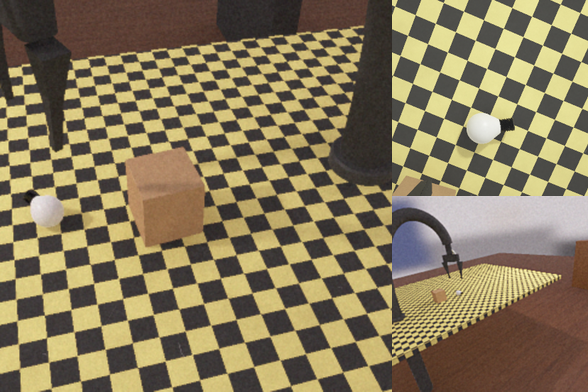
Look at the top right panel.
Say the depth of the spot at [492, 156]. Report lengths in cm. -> 26.4
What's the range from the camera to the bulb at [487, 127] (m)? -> 0.224
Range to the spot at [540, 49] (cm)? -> 25.9
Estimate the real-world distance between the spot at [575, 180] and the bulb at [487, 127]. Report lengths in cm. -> 15.1
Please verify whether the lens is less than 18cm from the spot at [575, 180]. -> Nope.
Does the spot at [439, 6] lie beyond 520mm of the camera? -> Nope.
